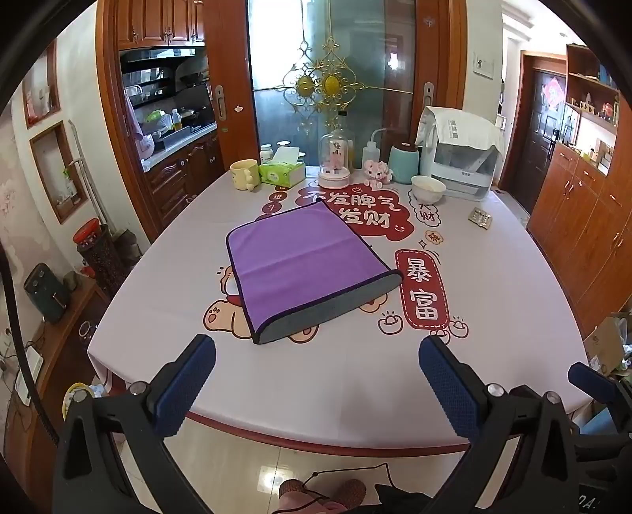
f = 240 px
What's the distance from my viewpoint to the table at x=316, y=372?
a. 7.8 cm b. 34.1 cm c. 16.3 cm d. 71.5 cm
b.
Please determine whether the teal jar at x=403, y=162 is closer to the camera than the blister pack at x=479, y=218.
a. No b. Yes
a.
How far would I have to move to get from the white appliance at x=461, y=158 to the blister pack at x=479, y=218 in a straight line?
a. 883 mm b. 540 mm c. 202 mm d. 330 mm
c.
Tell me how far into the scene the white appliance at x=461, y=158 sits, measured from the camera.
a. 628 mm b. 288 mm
a.
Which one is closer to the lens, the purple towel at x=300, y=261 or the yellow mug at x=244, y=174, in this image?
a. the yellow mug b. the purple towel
b.
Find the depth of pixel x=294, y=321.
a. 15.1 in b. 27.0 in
a.
